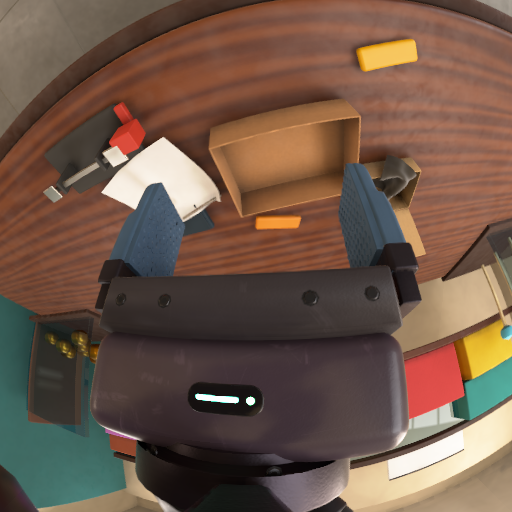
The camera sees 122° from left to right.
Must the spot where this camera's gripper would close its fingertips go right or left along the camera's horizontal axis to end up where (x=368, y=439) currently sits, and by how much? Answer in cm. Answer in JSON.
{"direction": "right", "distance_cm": 2.7}

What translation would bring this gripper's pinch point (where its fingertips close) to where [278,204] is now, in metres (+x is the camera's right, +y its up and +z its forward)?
(0.042, 0.062, 0.303)

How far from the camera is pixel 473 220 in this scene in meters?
0.625

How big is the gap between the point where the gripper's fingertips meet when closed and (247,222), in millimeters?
430

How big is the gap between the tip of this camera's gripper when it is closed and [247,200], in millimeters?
336

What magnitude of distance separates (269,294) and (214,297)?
0.052ft

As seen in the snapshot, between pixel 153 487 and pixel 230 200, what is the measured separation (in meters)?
0.485

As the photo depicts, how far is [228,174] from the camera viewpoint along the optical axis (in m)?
0.393

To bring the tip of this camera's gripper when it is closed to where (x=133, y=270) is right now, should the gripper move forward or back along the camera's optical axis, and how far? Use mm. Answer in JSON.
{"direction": "back", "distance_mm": 33}

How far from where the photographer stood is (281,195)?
440mm

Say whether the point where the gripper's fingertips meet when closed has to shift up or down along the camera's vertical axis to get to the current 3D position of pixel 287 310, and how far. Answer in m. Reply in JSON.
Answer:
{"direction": "down", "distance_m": 0.047}

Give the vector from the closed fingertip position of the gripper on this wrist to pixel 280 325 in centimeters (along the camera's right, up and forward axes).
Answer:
(0.7, -5.0, -6.7)

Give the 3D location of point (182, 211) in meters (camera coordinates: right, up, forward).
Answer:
(-0.150, 0.091, 0.470)

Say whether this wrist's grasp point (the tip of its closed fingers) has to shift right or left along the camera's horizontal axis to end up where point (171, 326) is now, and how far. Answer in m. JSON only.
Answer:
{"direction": "left", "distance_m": 0.023}

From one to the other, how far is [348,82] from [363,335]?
38.1cm

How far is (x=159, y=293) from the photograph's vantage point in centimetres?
7.1

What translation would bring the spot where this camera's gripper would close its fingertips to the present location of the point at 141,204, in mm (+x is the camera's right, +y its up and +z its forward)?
(-56, -7, -19)

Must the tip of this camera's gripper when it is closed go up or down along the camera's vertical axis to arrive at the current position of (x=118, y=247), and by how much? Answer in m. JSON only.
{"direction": "down", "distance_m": 0.029}

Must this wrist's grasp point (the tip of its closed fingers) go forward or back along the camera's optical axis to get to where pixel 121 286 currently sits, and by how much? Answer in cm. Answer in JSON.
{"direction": "back", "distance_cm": 5.3}

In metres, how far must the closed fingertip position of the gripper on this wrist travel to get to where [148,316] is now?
0.085
